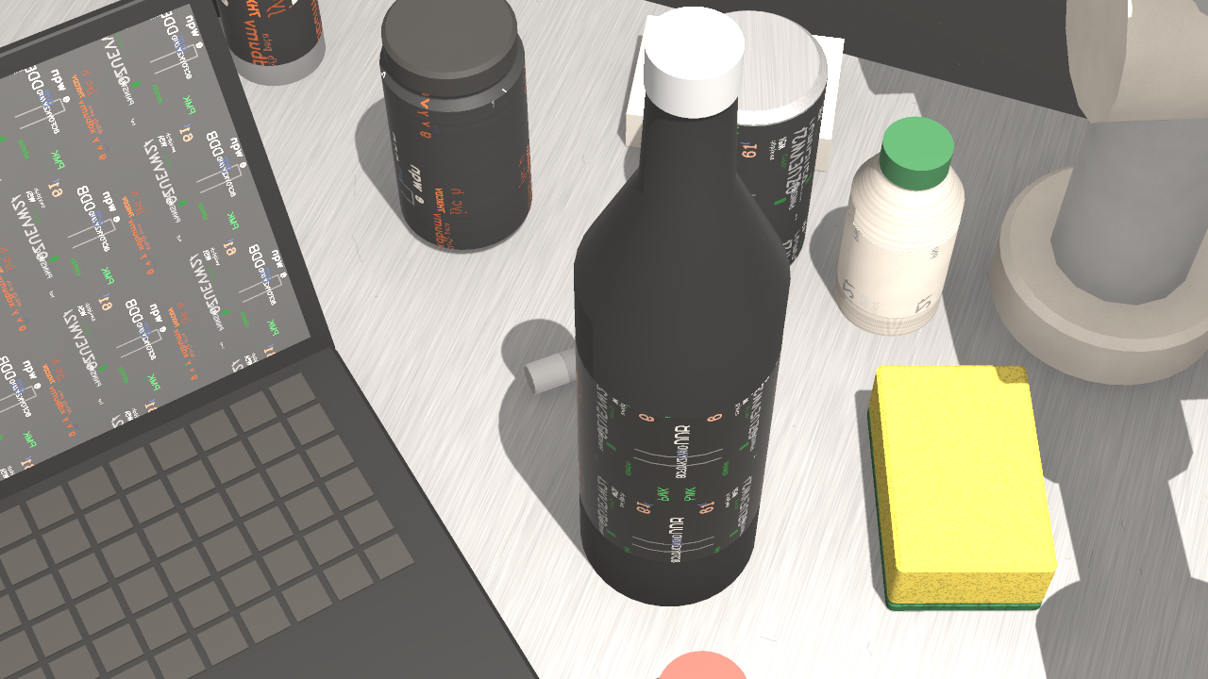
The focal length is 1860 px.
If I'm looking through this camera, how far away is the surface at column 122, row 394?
around 31.7 in
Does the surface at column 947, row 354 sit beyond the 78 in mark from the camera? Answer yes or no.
no
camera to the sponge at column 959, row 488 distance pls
around 30.4 in
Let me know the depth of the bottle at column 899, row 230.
around 31.4 in
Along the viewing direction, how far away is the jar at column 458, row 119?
around 31.7 in
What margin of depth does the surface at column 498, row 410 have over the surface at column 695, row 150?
around 10.4 in
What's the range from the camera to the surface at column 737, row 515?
around 29.1 in
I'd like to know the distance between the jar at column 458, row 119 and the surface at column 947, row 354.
around 9.8 in
